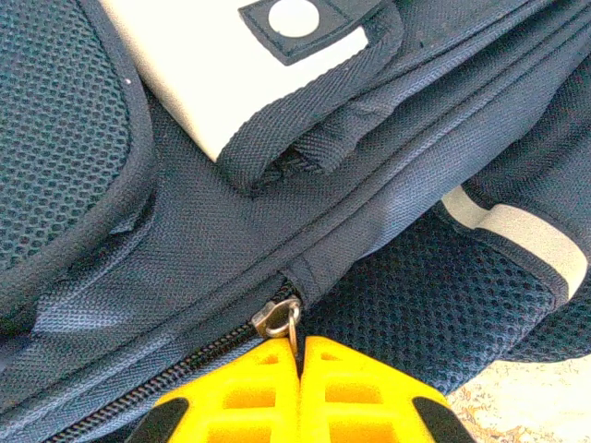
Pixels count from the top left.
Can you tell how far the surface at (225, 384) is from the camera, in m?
0.071 m
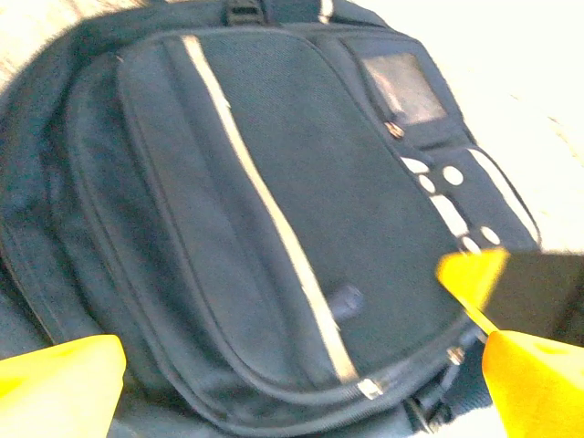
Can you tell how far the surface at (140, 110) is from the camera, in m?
0.189 m
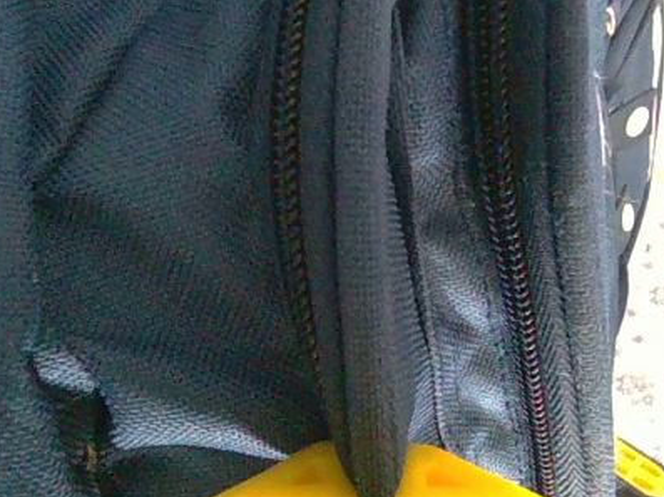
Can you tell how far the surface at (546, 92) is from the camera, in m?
0.088 m
